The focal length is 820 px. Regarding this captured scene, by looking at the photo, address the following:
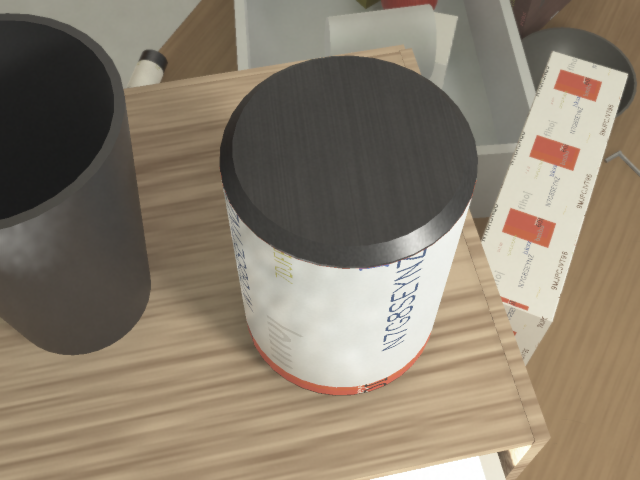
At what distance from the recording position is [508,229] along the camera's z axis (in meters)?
0.53

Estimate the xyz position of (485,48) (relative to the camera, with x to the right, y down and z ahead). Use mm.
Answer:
(196, -227, 976)

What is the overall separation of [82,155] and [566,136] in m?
0.37

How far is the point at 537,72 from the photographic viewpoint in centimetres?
99.8

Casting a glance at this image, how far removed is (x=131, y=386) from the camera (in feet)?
1.02

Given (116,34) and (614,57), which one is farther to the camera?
(116,34)

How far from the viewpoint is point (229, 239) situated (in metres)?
0.34

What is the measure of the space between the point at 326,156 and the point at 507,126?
71.7cm

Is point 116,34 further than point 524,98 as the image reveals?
Yes

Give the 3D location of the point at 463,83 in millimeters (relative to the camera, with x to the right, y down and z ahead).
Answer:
(173, -189, 995)

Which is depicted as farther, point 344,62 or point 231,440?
point 231,440

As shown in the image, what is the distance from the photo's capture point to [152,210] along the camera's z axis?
0.35m

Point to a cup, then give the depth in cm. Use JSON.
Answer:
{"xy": [90, 226], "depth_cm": 24.1}

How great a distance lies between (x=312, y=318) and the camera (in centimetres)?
25.0

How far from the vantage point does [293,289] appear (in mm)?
237

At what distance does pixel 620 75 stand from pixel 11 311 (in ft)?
1.56

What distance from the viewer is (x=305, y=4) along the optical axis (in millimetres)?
1060

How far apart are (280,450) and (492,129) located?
72.5 cm
